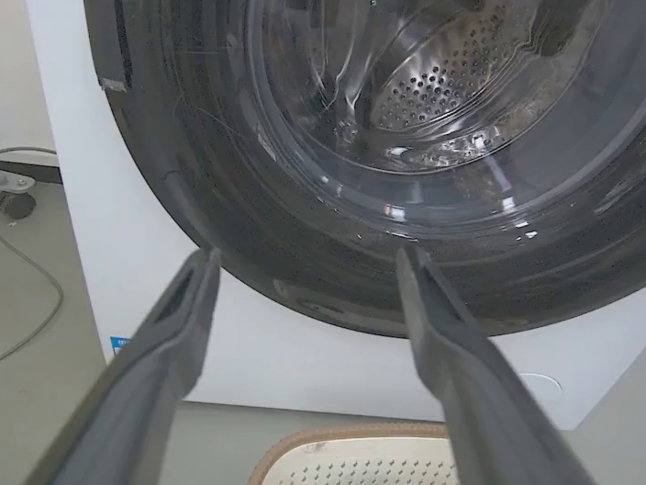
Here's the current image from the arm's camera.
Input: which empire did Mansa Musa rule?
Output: Mansa Musa ruled the Mali Empire in West Africa.
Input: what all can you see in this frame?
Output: Washing machine, gripper fingers, basket, cable, caster wheel
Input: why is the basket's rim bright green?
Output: It's not green, the rim is tan/brown.
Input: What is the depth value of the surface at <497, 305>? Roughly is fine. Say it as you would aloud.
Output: forty centimetres
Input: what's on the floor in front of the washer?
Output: A white basket with small holes
